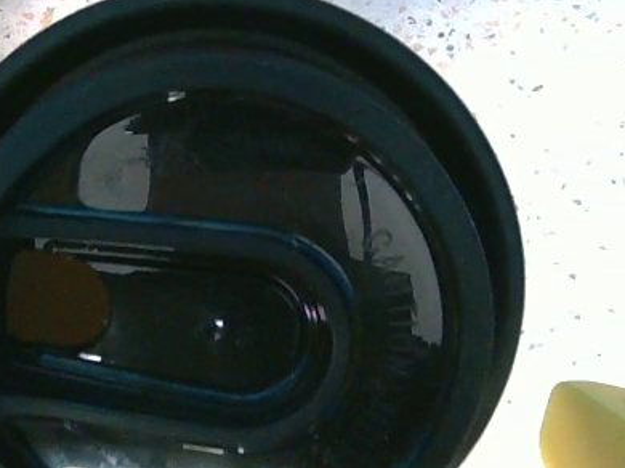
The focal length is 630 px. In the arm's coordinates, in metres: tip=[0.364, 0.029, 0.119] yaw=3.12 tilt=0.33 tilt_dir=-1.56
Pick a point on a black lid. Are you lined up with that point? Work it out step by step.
Black lid: at (218, 273)
Spot straight below the gripper: (229, 414)
Error right in the picture ≈ -0.001 m
Error up in the picture ≈ 0.022 m
Picture right, in the arm's axes = (cos(yaw), sin(yaw)) = (cos(3.12), sin(3.12)) = (-1.000, 0.022)
Picture up, in the arm's axes = (-sin(yaw), cos(yaw)) = (-0.022, -1.000)
Move = error right · picture right + error up · picture up = -0.001 · (-1.000, 0.022) + 0.022 · (-0.022, -1.000) = (0.001, -0.022) m
New position = tip + move = (0.364, 0.029) + (0.001, -0.022) = (0.365, 0.007) m
Length of the move = √(0.001² + (-0.022)²) = 0.022 m
Lined up (within 0.02 m)? 0.022 ≥ 0.02, so no
